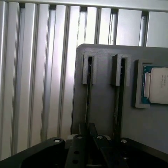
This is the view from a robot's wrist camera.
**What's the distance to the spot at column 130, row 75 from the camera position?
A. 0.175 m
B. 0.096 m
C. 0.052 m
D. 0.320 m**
A. 0.175 m

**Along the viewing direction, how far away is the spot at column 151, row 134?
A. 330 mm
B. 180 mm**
B. 180 mm

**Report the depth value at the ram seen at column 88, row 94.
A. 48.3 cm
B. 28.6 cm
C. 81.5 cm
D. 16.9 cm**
D. 16.9 cm

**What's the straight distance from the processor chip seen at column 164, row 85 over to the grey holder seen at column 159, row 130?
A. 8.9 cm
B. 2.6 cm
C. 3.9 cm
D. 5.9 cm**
D. 5.9 cm

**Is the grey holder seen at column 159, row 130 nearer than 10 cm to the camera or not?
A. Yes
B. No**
B. No

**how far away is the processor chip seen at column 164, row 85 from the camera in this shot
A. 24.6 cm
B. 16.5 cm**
B. 16.5 cm

